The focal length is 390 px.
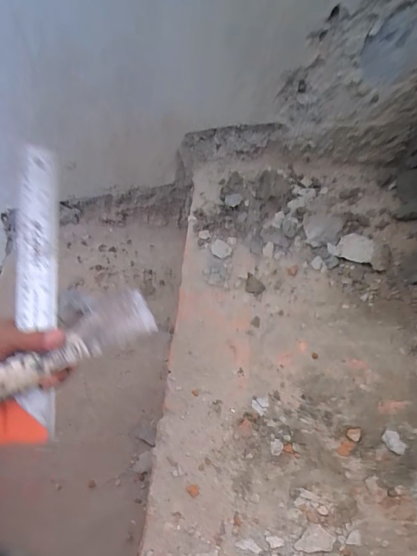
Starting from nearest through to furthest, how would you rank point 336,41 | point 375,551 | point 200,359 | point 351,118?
point 375,551, point 200,359, point 336,41, point 351,118

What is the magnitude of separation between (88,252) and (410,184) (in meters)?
0.589

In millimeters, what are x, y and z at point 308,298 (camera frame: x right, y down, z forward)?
(141, 35, 564)

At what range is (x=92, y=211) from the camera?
0.822 metres

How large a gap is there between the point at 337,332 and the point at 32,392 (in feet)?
1.269

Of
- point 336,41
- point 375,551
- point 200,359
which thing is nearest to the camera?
point 375,551

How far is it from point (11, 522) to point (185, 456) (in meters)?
0.287

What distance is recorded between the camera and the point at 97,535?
46.9 cm

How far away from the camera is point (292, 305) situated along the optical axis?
1.813 ft

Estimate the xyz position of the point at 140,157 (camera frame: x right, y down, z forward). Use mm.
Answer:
(-122, -199, 753)

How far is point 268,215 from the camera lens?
65.8 cm

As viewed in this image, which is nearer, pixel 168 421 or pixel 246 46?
pixel 168 421

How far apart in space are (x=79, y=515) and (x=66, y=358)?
287 mm

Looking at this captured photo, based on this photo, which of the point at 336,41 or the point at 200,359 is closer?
the point at 200,359

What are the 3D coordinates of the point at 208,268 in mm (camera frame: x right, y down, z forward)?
(-1, -6, 592)

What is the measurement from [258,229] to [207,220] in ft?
0.265

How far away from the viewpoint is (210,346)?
0.501 metres

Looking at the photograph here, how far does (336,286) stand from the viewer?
1.893 feet

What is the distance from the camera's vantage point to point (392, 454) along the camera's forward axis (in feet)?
1.361

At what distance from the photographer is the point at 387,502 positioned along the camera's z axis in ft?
1.245

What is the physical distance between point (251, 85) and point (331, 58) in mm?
256

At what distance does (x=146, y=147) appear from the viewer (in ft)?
2.434

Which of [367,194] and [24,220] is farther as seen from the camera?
[367,194]
